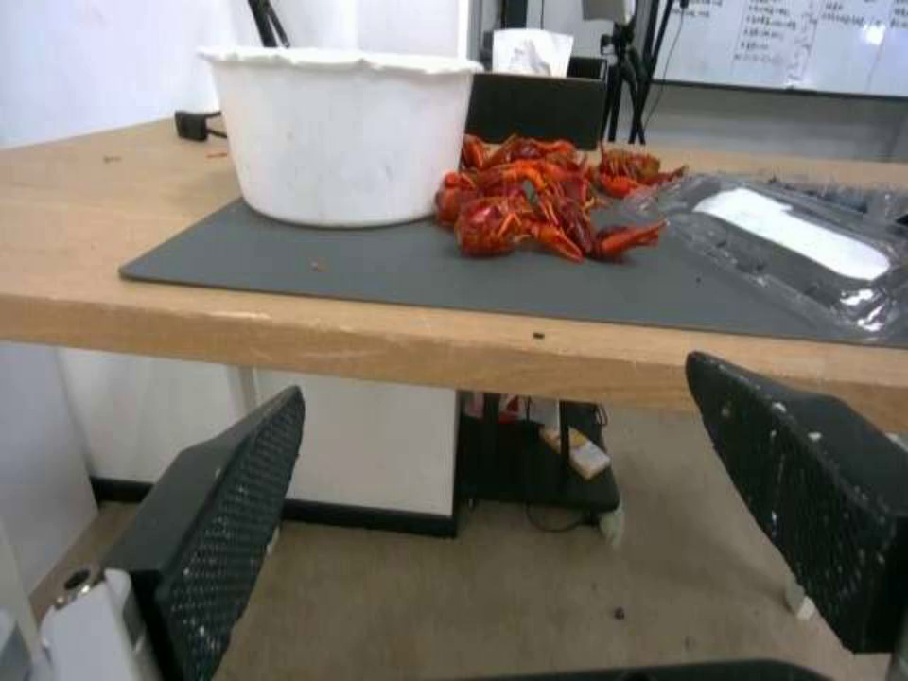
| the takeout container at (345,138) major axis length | 18.4 centimeters |
